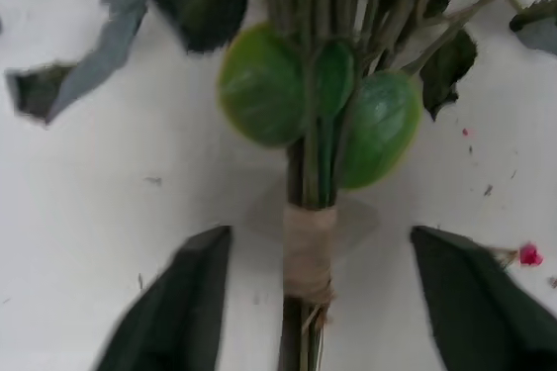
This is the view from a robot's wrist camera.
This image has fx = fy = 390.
Prompt: What distance is the tan wrap at (310, 253) from the camera at? Roughly is fine.
Response: Around 9 cm

Prompt: Would the tan wrap at (310, 253) make it through a 3 cm-wide passage? True or false?
Response: True

